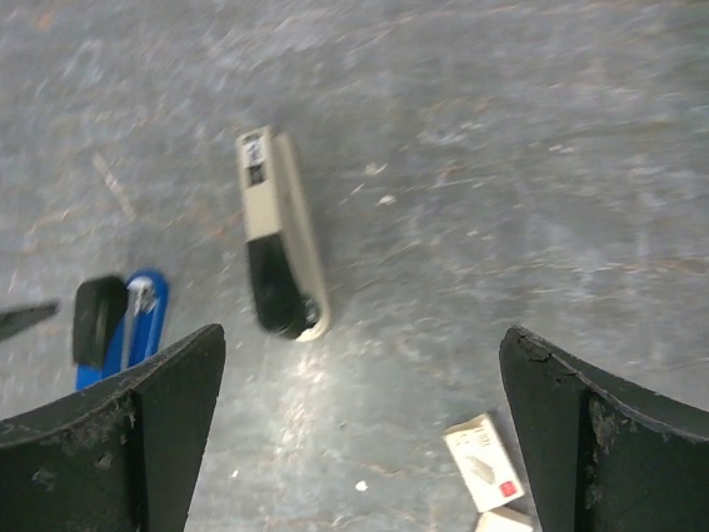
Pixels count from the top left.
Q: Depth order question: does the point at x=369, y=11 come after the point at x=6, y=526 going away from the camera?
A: Yes
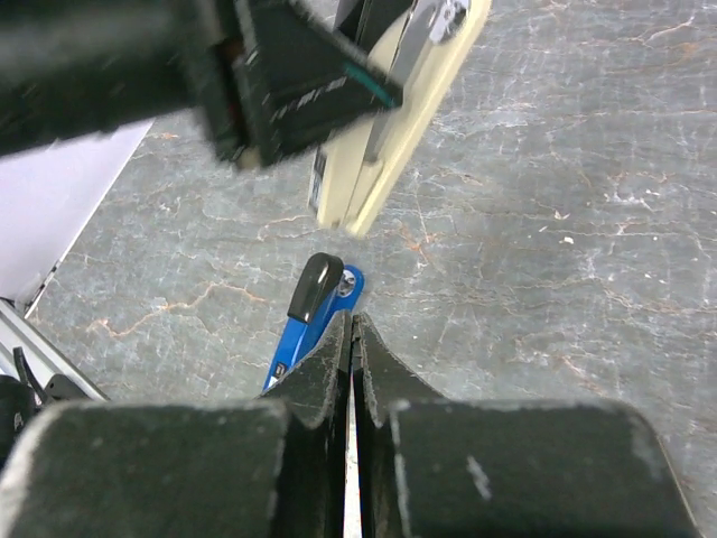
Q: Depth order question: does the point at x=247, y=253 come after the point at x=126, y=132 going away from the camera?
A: No
